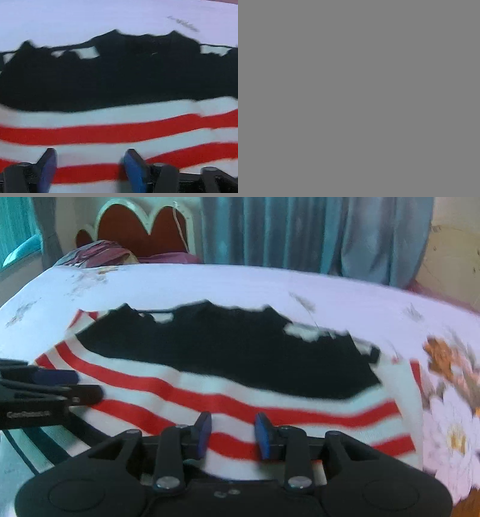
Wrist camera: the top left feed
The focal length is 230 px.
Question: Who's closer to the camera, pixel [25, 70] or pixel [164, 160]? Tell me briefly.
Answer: That would be pixel [164, 160].

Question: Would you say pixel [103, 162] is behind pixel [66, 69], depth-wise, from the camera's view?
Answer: no

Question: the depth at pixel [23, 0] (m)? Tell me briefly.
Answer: 0.404 m, roughly.

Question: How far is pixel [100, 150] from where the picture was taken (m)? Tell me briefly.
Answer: Estimated at 0.166 m.

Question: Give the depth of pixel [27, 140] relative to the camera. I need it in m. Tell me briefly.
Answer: Roughly 0.168 m.

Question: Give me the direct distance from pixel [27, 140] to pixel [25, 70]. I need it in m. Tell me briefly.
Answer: Approximately 0.085 m.

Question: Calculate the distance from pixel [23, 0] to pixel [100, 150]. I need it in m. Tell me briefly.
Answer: Straight line: 0.376 m.

